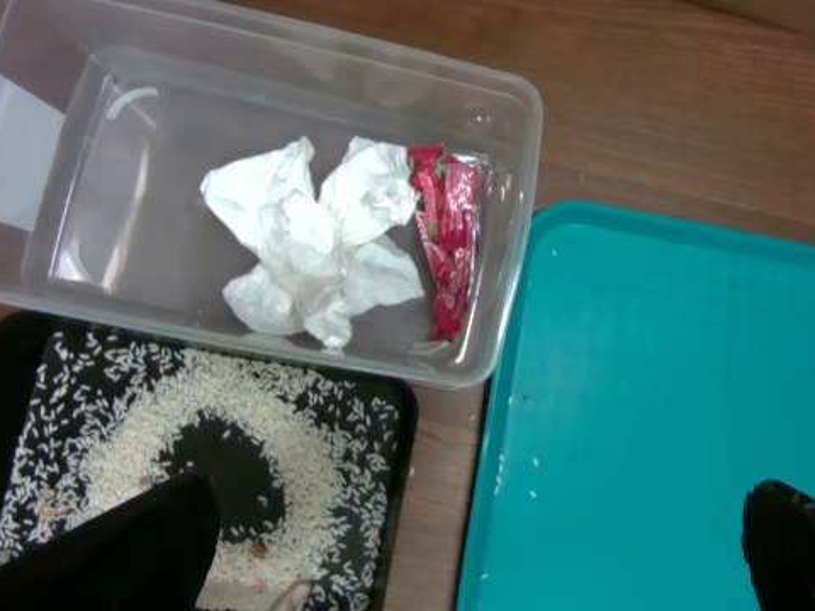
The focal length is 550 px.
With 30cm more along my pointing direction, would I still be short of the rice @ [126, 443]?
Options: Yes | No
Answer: No
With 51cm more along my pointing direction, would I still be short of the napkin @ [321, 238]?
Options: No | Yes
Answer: No
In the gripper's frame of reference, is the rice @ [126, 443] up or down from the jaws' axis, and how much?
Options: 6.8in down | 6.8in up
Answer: 6.8in down
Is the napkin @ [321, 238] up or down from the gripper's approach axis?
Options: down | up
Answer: down
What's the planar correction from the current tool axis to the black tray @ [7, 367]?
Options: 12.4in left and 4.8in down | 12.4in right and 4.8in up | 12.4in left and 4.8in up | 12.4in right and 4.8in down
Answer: 12.4in left and 4.8in down
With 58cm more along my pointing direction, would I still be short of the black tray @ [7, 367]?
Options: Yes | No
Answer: No
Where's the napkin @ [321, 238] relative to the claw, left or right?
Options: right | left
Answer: left
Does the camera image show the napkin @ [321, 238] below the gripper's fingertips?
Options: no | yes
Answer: no
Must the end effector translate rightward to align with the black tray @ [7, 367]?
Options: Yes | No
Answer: No
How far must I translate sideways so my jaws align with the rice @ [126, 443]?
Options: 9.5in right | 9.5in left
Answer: 9.5in left
